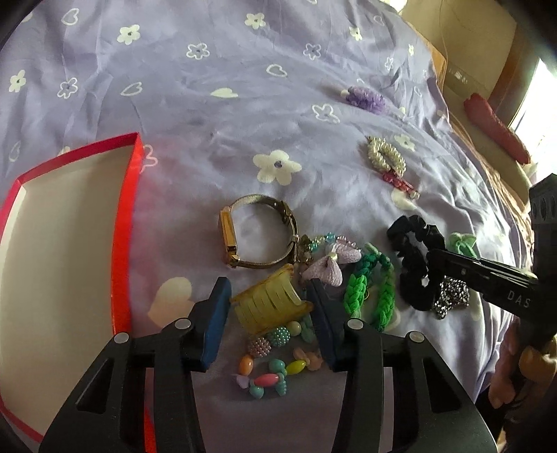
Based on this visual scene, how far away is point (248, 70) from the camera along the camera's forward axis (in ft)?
0.955

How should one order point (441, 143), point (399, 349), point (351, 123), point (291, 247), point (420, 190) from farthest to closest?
point (441, 143), point (351, 123), point (420, 190), point (291, 247), point (399, 349)

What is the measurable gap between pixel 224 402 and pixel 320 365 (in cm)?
6.2

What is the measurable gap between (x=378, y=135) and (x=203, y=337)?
33.0 centimetres

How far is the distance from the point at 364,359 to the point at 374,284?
9.7cm

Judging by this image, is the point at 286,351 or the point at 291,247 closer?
the point at 286,351

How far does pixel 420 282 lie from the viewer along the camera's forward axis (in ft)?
0.436

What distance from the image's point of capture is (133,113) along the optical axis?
0.673 feet

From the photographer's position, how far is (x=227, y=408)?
9.0cm

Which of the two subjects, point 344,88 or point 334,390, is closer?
point 334,390

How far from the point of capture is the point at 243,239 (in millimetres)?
155

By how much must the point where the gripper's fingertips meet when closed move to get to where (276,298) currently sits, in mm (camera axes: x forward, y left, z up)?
(-28, -4, 1)

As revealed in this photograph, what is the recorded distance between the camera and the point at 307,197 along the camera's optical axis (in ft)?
0.594

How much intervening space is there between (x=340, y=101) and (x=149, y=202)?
0.333 metres

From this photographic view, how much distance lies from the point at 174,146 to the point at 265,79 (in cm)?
20.1

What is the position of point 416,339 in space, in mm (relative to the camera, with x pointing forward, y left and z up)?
(61, -57, -43)

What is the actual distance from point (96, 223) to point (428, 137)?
568 mm

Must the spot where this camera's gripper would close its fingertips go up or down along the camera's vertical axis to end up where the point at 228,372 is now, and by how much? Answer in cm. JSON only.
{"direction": "down", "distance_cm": 4.8}

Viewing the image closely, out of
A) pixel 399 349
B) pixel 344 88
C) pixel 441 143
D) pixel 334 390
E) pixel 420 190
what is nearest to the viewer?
pixel 399 349

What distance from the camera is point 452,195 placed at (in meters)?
0.233

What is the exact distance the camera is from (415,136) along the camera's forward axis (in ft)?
1.015

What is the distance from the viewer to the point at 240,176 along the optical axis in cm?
18.4

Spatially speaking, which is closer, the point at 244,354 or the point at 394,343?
the point at 394,343

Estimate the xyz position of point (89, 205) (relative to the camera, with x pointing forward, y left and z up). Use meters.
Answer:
(0.150, 0.169, 0.022)

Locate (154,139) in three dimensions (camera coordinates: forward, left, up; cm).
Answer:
(19.8, 12.6, 9.9)

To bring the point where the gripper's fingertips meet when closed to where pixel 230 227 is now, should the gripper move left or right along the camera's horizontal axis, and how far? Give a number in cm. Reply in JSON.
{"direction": "left", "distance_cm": 2.5}

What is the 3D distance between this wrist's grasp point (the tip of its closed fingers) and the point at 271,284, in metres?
0.025
